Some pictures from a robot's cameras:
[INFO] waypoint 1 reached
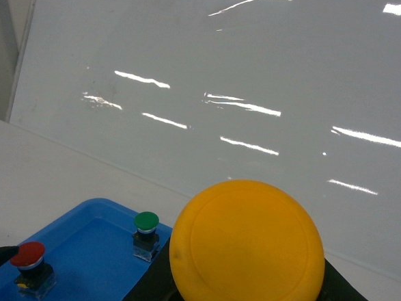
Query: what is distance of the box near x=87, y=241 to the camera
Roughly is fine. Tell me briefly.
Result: 46 cm, roughly.
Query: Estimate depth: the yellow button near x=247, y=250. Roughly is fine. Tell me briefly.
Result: Somewhere near 6 cm.
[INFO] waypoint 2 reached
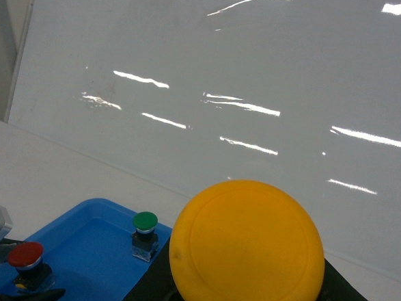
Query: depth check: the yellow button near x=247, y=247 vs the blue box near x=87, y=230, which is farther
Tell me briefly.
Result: The blue box is farther.
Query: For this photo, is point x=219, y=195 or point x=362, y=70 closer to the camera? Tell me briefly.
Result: Point x=219, y=195.
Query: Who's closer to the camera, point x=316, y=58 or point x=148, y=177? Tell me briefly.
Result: Closer: point x=316, y=58
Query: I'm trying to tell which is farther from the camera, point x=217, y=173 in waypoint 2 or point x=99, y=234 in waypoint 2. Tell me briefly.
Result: My answer is point x=217, y=173 in waypoint 2.
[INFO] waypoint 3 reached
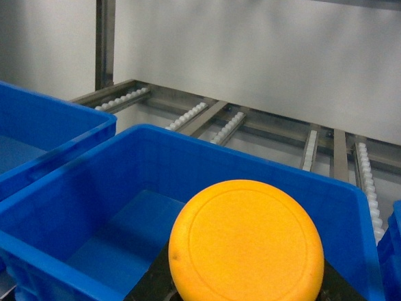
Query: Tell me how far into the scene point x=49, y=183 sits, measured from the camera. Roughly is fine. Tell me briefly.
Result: About 37 cm.
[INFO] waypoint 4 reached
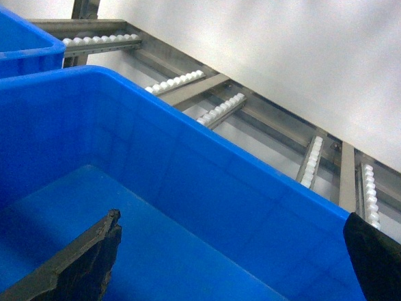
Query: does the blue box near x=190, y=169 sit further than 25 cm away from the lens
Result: yes
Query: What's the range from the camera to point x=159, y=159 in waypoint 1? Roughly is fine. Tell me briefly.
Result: Depth: 66 cm.
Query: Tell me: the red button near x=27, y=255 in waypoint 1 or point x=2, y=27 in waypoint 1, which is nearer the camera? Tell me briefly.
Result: That's the red button near x=27, y=255 in waypoint 1.
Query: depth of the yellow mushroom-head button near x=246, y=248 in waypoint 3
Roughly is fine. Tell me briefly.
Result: About 6 cm.
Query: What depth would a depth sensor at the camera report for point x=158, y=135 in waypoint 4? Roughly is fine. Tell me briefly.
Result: It's roughly 34 cm from the lens.
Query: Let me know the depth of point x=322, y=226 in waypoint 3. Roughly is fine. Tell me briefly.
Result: Maybe 46 cm.
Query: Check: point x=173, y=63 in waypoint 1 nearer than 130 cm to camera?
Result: yes
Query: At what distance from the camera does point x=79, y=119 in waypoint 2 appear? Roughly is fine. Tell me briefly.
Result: Roughly 76 cm.
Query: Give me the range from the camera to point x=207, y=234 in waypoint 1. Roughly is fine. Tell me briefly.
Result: Close to 6 cm.
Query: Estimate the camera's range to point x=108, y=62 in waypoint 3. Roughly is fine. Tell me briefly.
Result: The depth is 111 cm.
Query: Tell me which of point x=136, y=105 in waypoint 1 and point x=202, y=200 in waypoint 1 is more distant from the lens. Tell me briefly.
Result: Point x=136, y=105 in waypoint 1 is farther.
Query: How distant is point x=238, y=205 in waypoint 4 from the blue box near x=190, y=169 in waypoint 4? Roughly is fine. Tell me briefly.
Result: approx 7 cm
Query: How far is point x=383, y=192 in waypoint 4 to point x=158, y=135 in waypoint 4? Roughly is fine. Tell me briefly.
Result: Somewhere around 77 cm.
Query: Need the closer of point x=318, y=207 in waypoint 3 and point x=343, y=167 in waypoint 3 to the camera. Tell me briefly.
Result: Going with point x=318, y=207 in waypoint 3.
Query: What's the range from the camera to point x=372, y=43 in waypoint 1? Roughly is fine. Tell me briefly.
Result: Estimated at 50 cm.
